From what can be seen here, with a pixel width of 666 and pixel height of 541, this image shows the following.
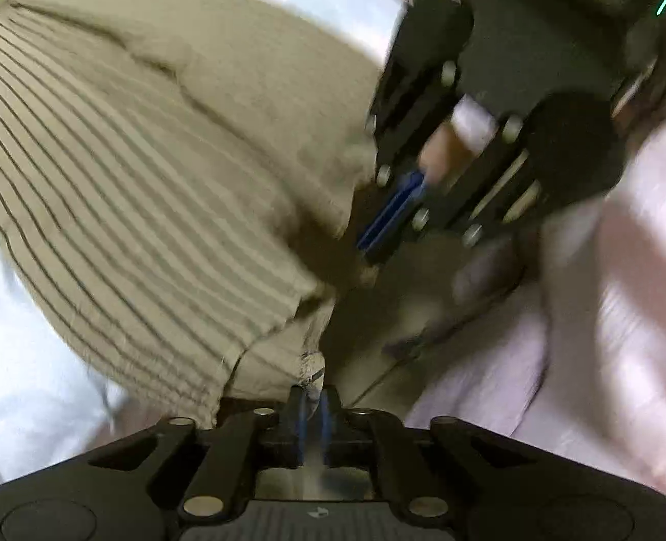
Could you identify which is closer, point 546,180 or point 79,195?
point 546,180

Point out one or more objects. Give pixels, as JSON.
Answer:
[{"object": "pink fleecy blanket", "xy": [623, 320]}]

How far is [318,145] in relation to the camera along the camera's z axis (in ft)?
0.885

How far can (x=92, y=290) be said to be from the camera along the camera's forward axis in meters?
0.179

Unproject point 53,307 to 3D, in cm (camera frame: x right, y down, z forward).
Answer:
(-15.8, 1.7, 17.6)

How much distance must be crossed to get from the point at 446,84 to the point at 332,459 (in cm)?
18.1

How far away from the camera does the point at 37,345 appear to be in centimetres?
18.2

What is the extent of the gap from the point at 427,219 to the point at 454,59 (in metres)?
0.090

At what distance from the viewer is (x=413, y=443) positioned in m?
0.081

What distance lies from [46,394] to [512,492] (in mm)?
235

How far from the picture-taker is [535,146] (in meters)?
0.149

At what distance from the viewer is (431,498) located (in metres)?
0.059

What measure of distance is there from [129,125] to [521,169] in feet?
0.777

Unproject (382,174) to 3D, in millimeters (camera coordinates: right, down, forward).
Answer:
(31, -60, 236)

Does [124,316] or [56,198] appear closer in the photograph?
[124,316]

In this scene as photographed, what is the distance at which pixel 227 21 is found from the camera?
0.980 ft

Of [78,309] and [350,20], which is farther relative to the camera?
[350,20]

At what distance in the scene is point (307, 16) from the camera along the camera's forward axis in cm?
35.3
